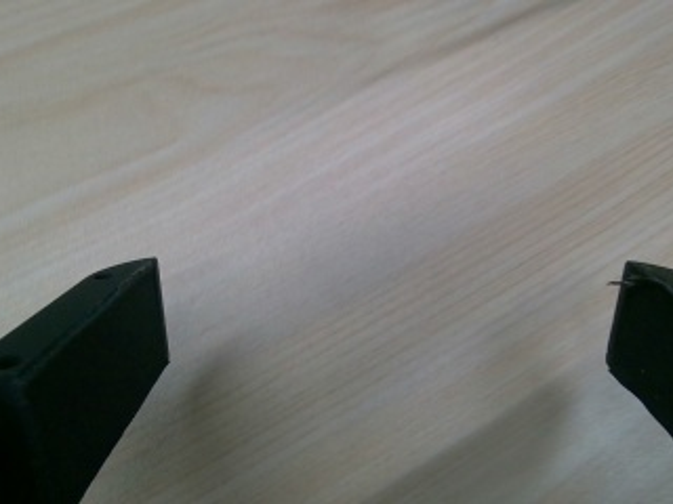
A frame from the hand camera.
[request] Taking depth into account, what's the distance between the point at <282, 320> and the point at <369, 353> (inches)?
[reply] 0.9 in
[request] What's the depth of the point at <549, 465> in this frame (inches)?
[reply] 3.9 in
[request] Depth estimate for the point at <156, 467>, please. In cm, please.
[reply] 10.0 cm
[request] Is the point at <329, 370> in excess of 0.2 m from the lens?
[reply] nope
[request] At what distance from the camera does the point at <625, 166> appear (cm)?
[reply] 13.0 cm
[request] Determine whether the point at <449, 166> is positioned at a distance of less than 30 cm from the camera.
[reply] yep
